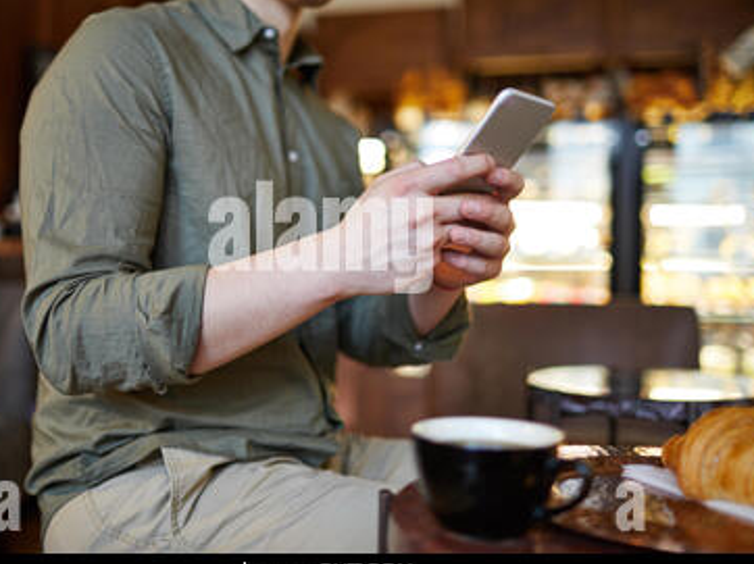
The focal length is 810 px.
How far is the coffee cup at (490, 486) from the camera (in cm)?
49.9
